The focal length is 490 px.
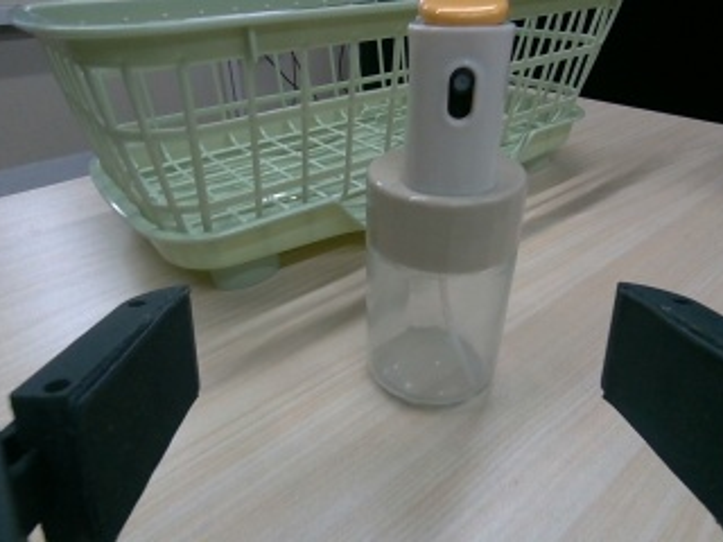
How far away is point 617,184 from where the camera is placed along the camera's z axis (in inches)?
16.74

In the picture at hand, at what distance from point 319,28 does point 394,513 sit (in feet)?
0.702

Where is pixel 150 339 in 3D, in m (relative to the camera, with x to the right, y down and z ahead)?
(-0.034, 0.011, 0.079)

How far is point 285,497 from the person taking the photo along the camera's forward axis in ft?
0.613

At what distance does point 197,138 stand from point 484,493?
19.8cm

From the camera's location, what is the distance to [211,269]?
0.297 meters

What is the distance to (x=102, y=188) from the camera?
12.40 inches

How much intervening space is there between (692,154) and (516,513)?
0.452 m

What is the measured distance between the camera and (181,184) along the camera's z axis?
0.370 meters

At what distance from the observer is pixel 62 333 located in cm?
27.4

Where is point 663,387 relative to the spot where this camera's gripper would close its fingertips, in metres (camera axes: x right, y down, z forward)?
(0.042, 0.012, -0.030)

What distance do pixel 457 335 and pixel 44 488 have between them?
6.10 inches

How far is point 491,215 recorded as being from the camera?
167 millimetres

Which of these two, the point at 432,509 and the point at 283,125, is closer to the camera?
the point at 432,509

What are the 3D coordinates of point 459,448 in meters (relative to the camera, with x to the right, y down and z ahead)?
(0.041, 0.074, 0.203)

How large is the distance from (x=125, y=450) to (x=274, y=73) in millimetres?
1930

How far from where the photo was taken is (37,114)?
139.8 cm

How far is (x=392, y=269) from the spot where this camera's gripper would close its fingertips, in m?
0.073

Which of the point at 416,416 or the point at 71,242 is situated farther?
the point at 71,242

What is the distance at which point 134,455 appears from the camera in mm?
75

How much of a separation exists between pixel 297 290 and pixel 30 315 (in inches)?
6.23

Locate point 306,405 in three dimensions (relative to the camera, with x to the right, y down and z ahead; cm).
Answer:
(-2.5, 6.2, 22.6)

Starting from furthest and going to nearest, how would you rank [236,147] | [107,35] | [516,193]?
[236,147]
[107,35]
[516,193]

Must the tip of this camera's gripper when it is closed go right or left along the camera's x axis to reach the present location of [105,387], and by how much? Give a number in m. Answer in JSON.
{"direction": "left", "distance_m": 0.044}

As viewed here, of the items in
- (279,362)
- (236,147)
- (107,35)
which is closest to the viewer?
(107,35)

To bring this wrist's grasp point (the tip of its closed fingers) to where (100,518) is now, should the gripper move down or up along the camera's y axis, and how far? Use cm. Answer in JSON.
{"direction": "down", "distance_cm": 2.6}
